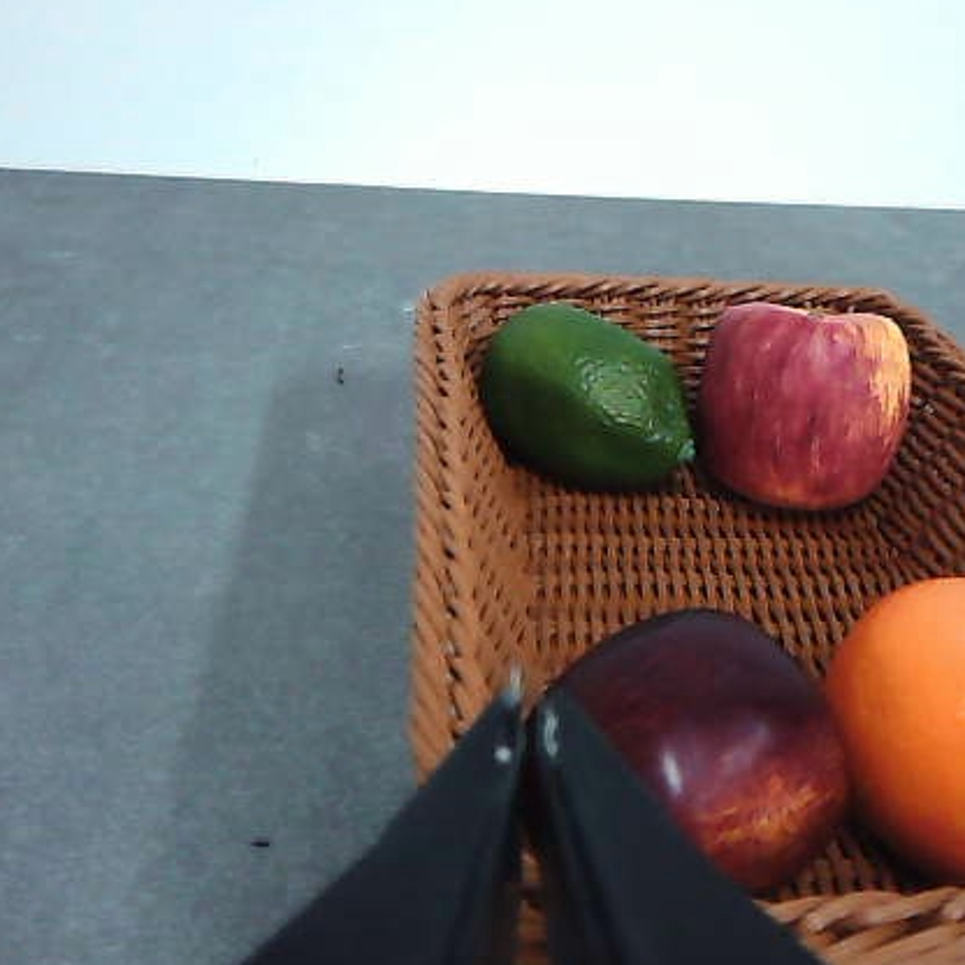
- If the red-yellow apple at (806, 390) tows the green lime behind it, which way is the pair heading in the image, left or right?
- right
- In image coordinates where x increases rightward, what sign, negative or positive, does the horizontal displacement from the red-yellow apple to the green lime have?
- negative
